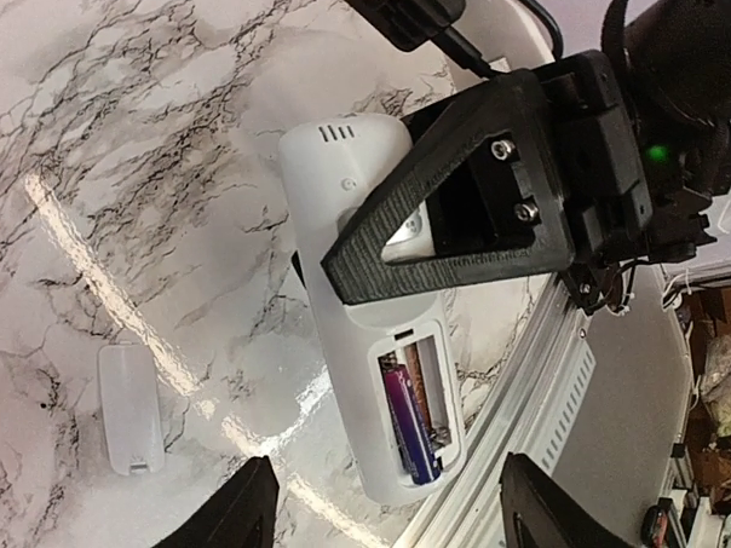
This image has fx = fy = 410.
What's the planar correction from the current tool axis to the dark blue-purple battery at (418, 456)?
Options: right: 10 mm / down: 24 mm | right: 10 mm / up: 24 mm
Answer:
right: 10 mm / down: 24 mm
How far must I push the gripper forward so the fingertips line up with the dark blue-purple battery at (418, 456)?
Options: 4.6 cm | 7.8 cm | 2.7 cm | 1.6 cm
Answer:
2.7 cm
